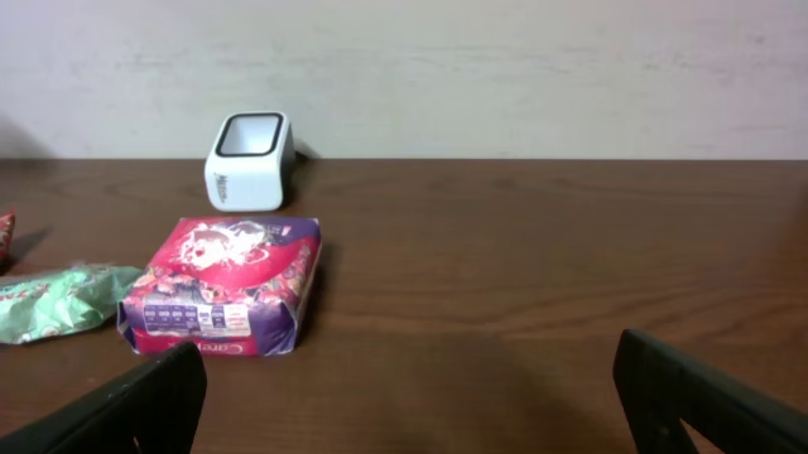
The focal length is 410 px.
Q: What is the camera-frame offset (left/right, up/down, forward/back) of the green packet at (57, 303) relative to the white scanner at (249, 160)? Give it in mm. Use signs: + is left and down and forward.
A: +89, +131, -153
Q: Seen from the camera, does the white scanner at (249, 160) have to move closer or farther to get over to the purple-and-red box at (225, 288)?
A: closer
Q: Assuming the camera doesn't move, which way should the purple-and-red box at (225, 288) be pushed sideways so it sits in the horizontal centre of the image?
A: right
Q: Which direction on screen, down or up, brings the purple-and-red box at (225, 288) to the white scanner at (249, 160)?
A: up
